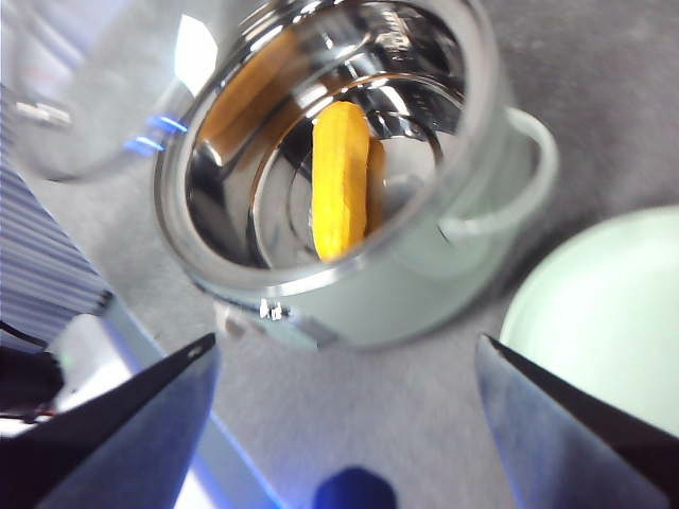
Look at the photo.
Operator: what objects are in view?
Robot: A metal-lined pot with a yellow item in it, a pale green round plate or lid, a grey surface and the gripper's fingers.
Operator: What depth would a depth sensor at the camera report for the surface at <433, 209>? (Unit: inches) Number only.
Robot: 9.2
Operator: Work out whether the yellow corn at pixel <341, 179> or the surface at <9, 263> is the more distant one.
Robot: surface at <9, 263>
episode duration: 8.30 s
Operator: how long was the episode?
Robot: 8.30 s
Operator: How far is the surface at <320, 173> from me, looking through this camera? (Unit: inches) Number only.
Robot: 13.2
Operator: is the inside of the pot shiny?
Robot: Yes, the inside of the pot is shiny metal.
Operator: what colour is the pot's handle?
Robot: The pot's handle is pale green.
